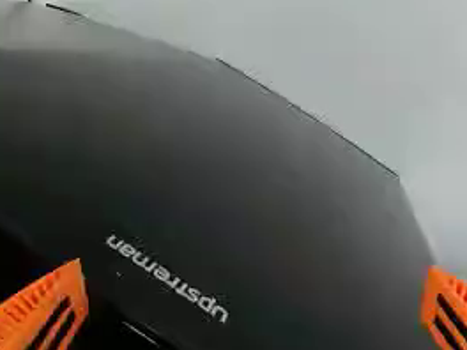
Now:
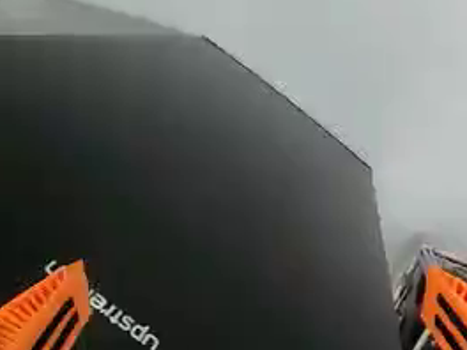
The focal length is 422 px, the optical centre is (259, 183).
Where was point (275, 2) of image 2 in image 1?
[291, 30]
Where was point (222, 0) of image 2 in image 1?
[239, 27]
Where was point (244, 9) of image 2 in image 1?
[261, 36]
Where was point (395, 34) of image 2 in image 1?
[408, 65]
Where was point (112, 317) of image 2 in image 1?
moved
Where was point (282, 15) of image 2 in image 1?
[298, 43]
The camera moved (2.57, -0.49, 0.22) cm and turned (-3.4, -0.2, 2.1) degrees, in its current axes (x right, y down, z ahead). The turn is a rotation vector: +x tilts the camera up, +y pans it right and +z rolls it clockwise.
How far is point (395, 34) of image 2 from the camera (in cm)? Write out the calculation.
In image 1: (408, 65)
Lens distortion: small
With the camera's turn undone = (408, 65) rotated by (3.4, 0.2, -2.1) degrees = (408, 32)
Shift in x = 408 - 395 = 13 px
Pixels from centre = 408 - 259 = 149 px
Depth = (focal length * move right - pixels from centre * move ahead) / shift = (422 * 2.57 - 149 * 0.22) / 13 = (1084.54 - 32.78) / 13 = 1051.76 / 13 = 80.9 cm
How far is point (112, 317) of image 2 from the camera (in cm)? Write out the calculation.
In image 1: it moved, so can't triangulate
Depth by eye: about 20.3 cm
